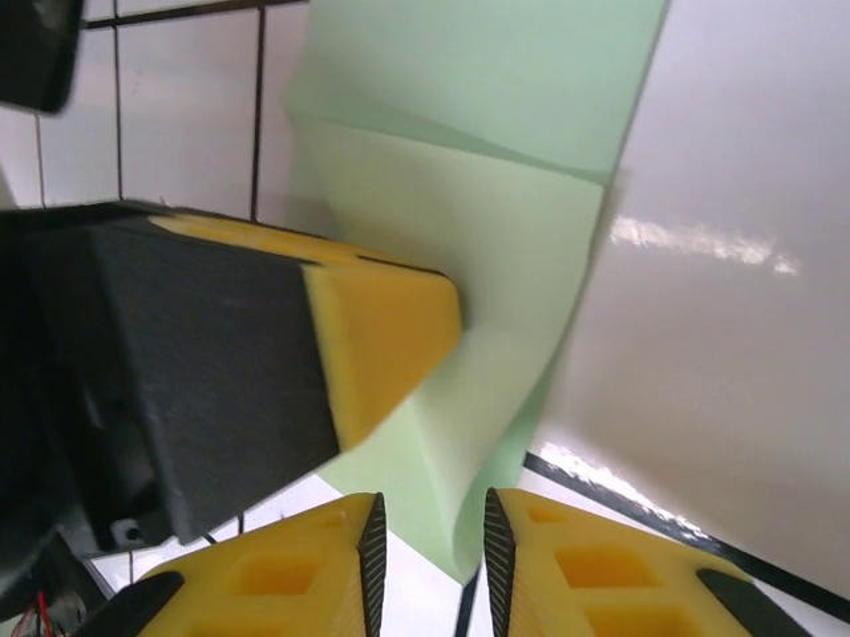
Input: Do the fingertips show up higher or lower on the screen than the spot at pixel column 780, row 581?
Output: In the picture, the fingertips appear higher than the spot at pixel column 780, row 581.
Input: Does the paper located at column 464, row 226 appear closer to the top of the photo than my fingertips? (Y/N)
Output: Y.
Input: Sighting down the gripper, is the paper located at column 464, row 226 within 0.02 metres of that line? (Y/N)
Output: N
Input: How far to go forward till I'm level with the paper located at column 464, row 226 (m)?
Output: 0.049 metres more.
